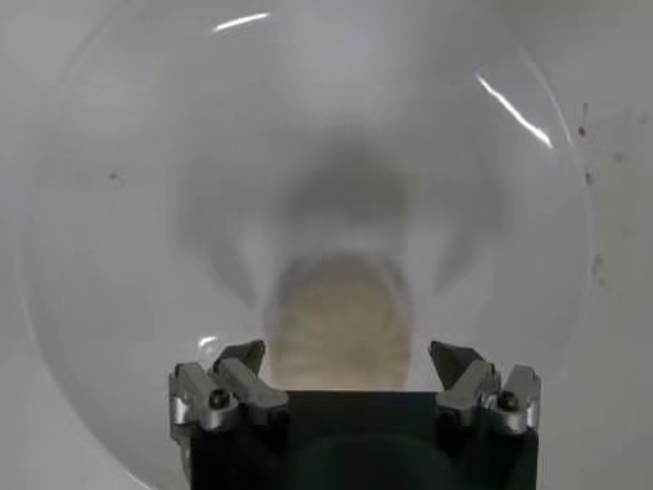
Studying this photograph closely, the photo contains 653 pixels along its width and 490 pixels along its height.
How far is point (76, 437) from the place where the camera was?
0.24 meters

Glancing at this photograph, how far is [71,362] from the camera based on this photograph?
0.24 meters

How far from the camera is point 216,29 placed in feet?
0.77

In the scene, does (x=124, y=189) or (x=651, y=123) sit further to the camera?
(x=651, y=123)

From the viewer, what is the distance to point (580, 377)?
0.28 m

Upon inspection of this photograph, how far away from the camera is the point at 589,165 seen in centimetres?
28.1

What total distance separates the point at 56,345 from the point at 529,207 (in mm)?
292

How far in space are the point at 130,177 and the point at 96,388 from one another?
0.392 feet

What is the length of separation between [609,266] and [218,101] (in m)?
0.27

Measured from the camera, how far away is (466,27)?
266 millimetres

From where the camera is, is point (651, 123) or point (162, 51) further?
point (651, 123)

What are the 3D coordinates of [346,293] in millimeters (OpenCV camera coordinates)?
(12, 29, 259)

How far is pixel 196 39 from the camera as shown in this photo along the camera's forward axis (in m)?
0.23

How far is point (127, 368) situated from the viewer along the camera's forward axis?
0.24 m

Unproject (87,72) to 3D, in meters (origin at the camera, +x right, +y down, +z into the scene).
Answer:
(-0.125, -0.090, 0.227)

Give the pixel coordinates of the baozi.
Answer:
[339,320]

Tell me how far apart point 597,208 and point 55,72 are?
13.39 inches
